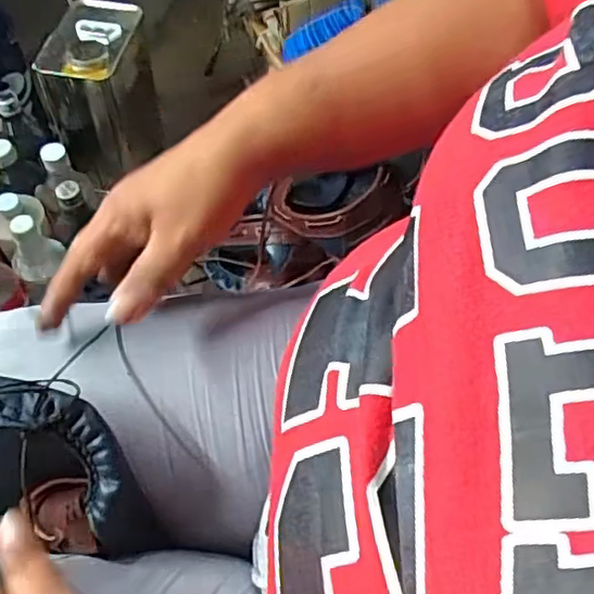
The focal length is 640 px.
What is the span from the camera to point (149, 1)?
1.243 m

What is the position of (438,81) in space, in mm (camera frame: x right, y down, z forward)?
(73, -112, 342)

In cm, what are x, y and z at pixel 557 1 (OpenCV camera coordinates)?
(11.4, -13.1, 29.4)

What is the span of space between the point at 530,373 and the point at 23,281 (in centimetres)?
73.8

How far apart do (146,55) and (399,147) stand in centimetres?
83.5

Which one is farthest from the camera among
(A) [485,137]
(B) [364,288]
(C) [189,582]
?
(C) [189,582]

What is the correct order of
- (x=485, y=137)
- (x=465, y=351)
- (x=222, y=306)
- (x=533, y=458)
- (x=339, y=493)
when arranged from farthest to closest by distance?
1. (x=222, y=306)
2. (x=339, y=493)
3. (x=485, y=137)
4. (x=465, y=351)
5. (x=533, y=458)

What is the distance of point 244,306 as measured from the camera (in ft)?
1.265

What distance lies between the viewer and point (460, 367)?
0.170 metres

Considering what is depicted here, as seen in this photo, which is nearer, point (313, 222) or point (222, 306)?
point (222, 306)

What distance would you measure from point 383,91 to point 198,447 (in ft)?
0.700

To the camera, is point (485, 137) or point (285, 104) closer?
point (485, 137)

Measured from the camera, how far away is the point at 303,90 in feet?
1.081

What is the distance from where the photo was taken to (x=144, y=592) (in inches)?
12.26

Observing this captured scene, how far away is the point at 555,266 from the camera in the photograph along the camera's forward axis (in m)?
0.164

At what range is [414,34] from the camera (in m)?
0.331

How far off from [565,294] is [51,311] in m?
0.270

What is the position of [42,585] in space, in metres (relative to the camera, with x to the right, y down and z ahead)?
(-0.096, 0.109, 0.236)

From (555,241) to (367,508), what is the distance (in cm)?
10.2

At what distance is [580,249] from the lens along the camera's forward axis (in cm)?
16.2

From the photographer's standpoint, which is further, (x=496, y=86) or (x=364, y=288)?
(x=364, y=288)

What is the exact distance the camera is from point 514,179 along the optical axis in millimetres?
181

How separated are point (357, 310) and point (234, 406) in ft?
0.397
